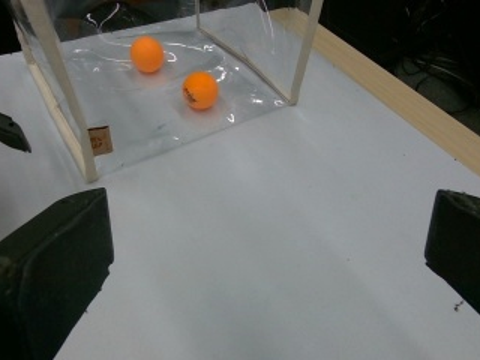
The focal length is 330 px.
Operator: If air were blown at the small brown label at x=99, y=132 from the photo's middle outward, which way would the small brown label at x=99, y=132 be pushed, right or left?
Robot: left
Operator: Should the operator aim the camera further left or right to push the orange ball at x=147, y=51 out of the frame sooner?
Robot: right
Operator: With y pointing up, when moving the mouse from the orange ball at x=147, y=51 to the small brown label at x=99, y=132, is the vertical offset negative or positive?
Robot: negative
